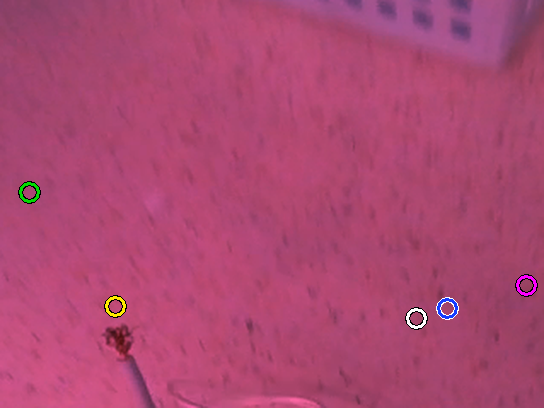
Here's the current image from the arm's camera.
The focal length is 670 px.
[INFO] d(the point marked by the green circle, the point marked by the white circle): 0.183 m
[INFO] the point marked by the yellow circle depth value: 0.269 m
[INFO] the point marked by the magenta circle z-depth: 0.238 m
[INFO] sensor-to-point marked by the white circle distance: 0.241 m
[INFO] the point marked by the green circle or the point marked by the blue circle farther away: The point marked by the green circle
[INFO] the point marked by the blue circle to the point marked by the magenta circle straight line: 0.026 m
